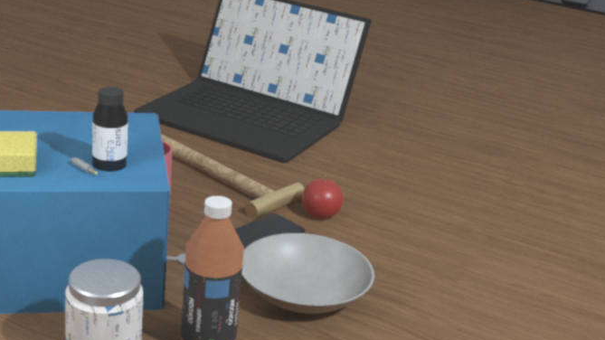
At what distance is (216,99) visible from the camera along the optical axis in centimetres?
182.9

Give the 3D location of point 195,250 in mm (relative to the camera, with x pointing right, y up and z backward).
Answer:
(-120, -91, -1059)

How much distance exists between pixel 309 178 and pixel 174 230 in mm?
295

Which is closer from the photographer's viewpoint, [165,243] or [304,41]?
[165,243]

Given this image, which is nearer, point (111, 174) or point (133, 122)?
point (111, 174)

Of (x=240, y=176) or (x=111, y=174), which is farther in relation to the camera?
(x=240, y=176)

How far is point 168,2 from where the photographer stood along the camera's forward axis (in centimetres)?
244.5

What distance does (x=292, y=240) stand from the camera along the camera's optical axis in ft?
4.337

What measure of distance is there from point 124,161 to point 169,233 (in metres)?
0.231

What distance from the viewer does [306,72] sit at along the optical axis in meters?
1.828

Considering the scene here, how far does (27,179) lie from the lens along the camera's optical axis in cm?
111.5

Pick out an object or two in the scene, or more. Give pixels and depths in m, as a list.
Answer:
- bottle (109, 131): 1.133 m
- jar (103, 318): 1.019 m

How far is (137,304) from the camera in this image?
104.0 cm

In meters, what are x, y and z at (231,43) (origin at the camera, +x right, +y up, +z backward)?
(-0.144, 0.254, -1.893)

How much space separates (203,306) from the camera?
42.44 inches

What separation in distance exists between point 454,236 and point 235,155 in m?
0.413

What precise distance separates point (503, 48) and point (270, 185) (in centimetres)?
105.1

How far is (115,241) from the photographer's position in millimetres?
1139
